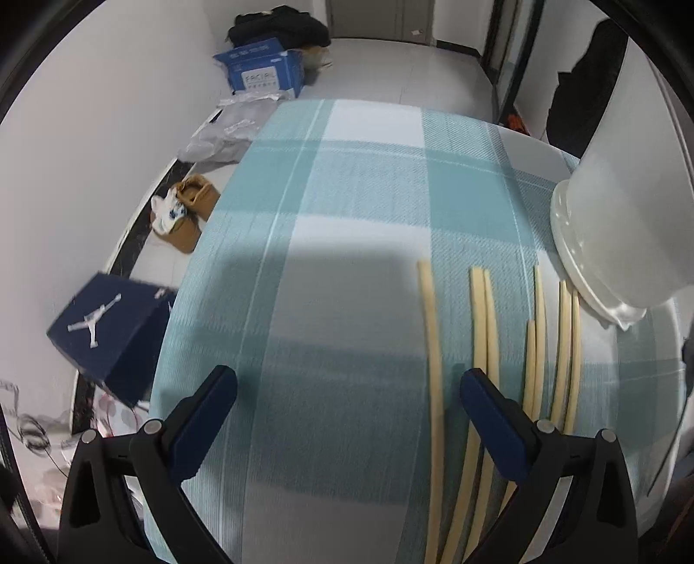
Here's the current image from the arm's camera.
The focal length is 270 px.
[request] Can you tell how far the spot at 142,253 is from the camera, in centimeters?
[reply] 65.2 cm
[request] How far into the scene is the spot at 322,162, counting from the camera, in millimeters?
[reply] 159 mm
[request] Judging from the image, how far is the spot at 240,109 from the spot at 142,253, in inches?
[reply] 22.8 in
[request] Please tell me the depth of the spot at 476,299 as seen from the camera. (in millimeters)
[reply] 120 mm
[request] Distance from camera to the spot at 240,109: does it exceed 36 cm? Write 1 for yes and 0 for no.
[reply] 1
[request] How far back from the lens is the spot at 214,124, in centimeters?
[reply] 66.7 cm
